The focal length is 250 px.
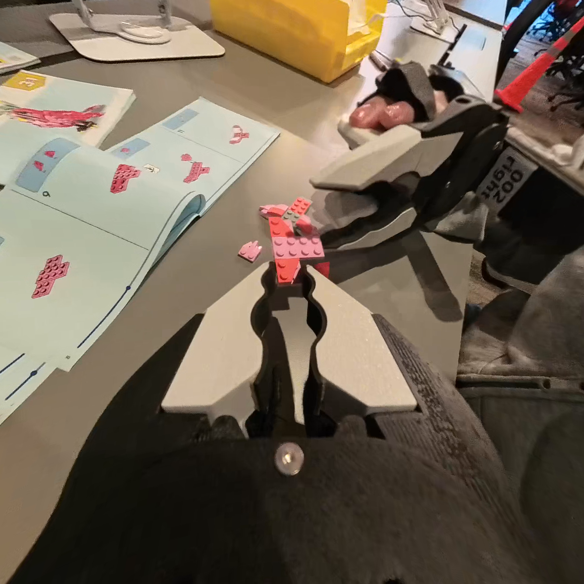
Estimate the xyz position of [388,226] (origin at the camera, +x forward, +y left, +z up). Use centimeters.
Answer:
(18.7, -7.4, 5.0)

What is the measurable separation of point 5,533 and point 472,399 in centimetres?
28.9

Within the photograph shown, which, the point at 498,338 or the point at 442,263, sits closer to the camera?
the point at 498,338

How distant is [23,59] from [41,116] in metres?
0.130

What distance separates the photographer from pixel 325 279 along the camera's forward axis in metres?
0.117

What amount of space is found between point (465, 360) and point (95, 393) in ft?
0.941

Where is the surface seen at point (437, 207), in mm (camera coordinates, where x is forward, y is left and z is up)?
(198, -118, 68)

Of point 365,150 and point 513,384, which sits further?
point 513,384

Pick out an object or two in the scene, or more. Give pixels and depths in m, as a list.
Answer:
- cross-shaped plate assembly (295,249): 0.150 m

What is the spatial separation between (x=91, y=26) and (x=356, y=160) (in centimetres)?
53.2

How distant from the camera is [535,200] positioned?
0.165m

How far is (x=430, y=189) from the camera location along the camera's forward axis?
0.609ft

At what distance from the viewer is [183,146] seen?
0.282m

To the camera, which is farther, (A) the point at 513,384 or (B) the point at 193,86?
(B) the point at 193,86

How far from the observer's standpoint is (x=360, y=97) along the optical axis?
456mm

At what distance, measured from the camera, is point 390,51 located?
650mm

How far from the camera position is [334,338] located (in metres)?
0.085

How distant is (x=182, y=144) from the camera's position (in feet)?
0.931
